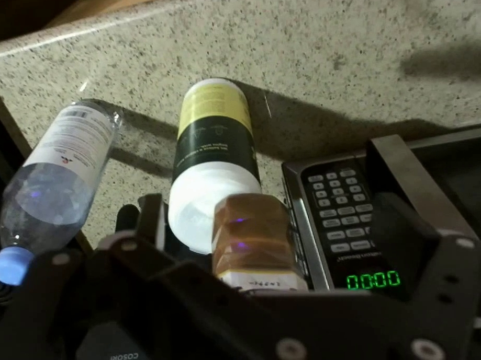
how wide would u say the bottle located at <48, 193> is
7.7 centimetres

